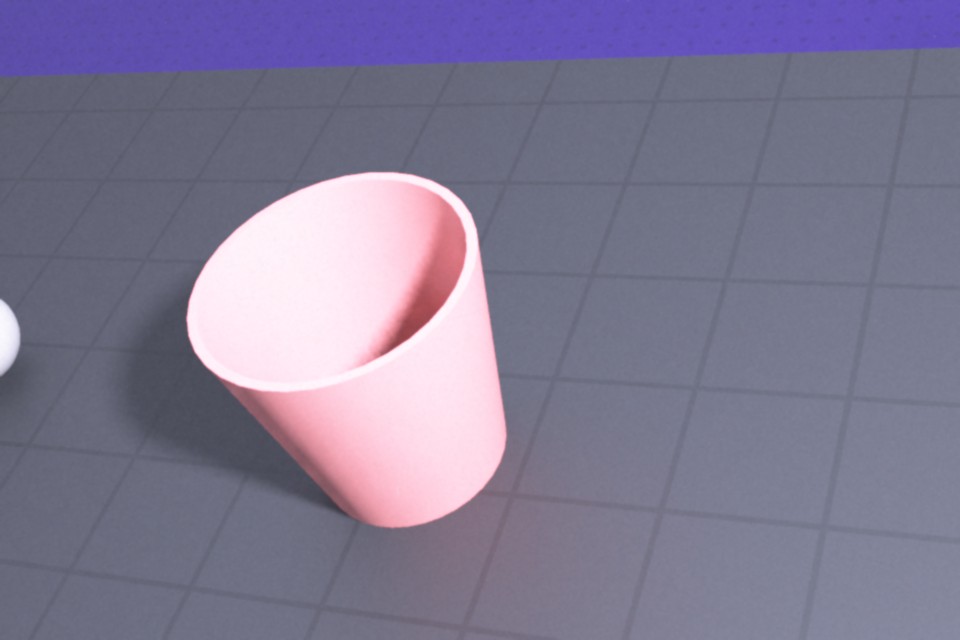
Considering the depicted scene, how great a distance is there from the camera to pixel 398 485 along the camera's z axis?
437 millimetres

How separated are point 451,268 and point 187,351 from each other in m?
0.141

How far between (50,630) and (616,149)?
0.272 metres

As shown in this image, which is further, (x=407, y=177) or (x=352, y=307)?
(x=352, y=307)

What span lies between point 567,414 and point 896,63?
0.199 metres

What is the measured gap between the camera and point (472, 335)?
0.417m

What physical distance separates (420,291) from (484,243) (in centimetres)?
7.6

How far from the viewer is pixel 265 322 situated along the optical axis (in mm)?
460

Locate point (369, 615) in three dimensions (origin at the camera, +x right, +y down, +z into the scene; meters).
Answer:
(-0.034, 0.090, 0.438)

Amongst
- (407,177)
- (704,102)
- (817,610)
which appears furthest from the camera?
(704,102)

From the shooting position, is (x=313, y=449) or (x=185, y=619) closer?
(x=313, y=449)

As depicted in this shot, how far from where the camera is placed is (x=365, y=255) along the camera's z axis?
1.535ft

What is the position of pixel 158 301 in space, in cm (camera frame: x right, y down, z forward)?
(-12.8, -0.7, 57.2)

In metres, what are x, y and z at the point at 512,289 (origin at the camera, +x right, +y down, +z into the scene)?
(0.012, -0.011, 0.521)

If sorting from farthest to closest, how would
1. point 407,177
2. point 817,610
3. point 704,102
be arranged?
point 704,102, point 407,177, point 817,610

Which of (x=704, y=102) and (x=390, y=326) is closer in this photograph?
(x=390, y=326)

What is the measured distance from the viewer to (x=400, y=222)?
457 mm

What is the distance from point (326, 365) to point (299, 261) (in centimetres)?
3.9

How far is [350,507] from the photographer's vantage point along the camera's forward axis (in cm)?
45.6

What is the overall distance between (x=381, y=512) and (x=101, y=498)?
0.378 ft

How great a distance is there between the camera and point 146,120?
668 millimetres

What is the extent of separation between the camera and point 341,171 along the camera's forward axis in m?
0.599

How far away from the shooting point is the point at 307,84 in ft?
2.139
